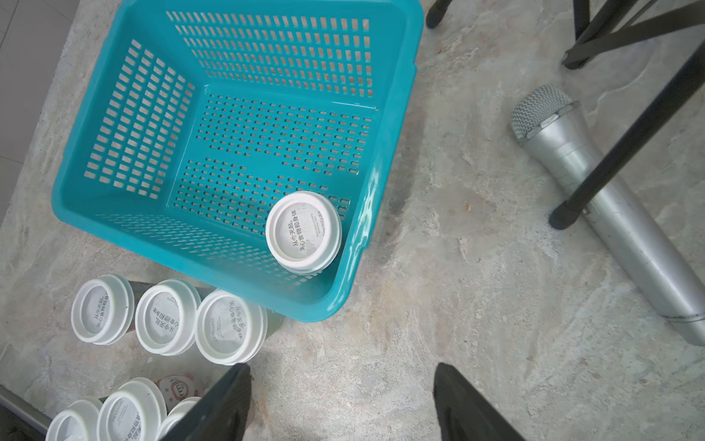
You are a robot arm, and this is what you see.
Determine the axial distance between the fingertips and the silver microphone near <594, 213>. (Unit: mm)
Still 141 mm.
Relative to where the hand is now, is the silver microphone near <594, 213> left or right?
Going by the photo, right.
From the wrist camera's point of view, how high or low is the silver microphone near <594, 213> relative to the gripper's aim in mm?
Estimate: 5 mm up.
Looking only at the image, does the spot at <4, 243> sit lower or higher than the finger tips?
The spot at <4, 243> is higher in the image.
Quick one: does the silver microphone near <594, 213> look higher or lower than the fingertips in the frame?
The silver microphone near <594, 213> is higher in the frame.
